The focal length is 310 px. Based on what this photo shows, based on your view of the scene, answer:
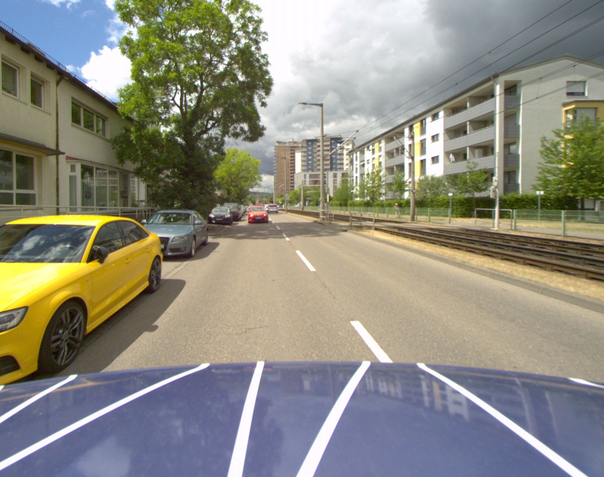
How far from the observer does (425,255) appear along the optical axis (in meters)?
9.48

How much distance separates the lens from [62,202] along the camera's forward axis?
1191cm

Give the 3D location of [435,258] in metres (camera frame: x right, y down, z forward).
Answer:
(3.56, 0.49, 9.28)

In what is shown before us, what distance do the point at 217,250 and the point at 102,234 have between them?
746 cm

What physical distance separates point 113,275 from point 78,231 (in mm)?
798

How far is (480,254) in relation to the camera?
10.6 m

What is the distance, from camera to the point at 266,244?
12820 millimetres

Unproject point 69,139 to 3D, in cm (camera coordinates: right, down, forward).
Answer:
(-1021, -427, 1206)

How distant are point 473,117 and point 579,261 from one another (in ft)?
99.2

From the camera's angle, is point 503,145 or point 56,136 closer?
point 56,136

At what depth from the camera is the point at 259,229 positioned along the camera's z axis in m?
19.9

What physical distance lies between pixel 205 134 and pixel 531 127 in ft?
98.6

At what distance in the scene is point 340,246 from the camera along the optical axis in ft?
39.1

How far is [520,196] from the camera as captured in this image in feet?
93.3

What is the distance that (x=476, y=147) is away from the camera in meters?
35.2

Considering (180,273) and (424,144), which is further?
(424,144)

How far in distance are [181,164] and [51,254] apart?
495 inches

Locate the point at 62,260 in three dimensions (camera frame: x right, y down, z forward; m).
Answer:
(-3.50, 0.34, 4.17)

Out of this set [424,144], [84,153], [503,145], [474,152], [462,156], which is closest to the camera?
[84,153]

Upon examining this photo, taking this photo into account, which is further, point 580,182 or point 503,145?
point 503,145

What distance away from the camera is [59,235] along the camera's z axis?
3.64 meters

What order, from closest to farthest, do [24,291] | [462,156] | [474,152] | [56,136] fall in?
[24,291] → [56,136] → [474,152] → [462,156]

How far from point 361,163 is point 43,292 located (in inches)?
2756
